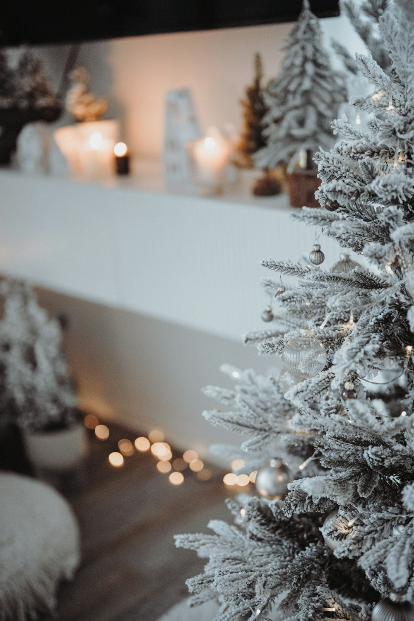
Out of the white ceramic pot seen at (x=56, y=448) and the glass candle holder seen at (x=210, y=162), which one is the farther away? white ceramic pot
Out of the wooden basket seen at (x=303, y=187) and the clear glass ball ornament seen at (x=304, y=355), which one is the farther away? wooden basket
Out of the spot at (x=172, y=525) and the spot at (x=302, y=64), which one is the farther away? spot at (x=172, y=525)
